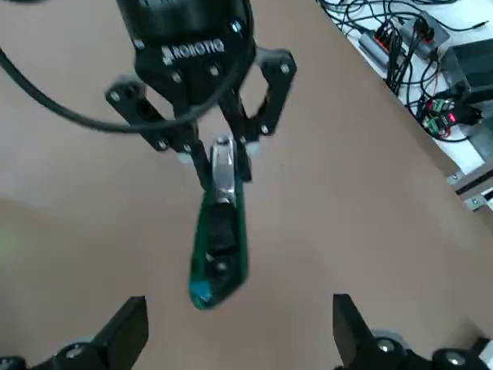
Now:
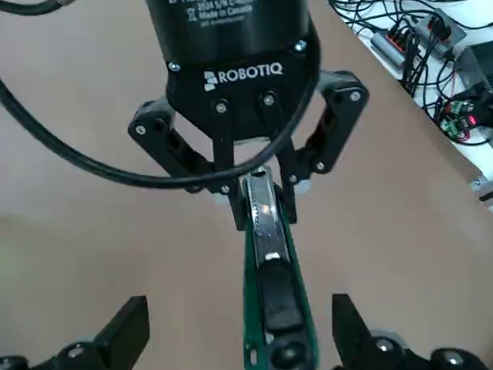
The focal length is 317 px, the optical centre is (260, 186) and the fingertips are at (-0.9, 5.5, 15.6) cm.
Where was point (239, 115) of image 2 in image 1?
[192, 84]
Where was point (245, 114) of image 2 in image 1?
[197, 84]
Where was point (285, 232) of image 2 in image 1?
[236, 186]
